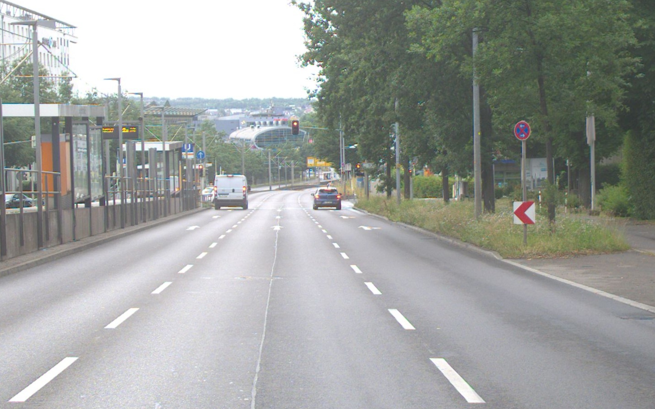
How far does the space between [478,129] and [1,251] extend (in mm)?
20814

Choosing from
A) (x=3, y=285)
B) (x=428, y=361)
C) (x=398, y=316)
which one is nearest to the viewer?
(x=428, y=361)

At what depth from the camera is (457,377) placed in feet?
42.7

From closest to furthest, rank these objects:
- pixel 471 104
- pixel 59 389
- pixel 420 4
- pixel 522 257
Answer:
1. pixel 59 389
2. pixel 522 257
3. pixel 420 4
4. pixel 471 104

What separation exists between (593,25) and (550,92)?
2949 mm

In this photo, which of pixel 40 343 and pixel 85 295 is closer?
pixel 40 343

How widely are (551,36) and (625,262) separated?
768 centimetres

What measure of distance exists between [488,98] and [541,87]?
576cm

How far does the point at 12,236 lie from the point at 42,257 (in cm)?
146

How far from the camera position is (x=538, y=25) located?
35764mm

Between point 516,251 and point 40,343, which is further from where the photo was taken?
point 516,251

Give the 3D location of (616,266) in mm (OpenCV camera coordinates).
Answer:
(5571, 1195, 30294)

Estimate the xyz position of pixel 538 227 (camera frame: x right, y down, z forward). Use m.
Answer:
(5.14, 0.55, 38.20)

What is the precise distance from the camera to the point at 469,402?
11498mm

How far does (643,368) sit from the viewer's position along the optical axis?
45.2 ft

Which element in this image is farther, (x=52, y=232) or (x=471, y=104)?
(x=471, y=104)

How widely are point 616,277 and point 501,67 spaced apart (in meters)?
10.3

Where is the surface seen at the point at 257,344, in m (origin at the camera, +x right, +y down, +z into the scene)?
(-0.70, 1.40, 15.82)

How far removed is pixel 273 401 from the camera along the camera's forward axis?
37.7ft

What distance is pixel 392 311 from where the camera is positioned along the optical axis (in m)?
20.0

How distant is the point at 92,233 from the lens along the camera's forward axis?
138 ft

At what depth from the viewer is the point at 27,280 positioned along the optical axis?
26218 mm

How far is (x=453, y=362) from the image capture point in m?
14.2
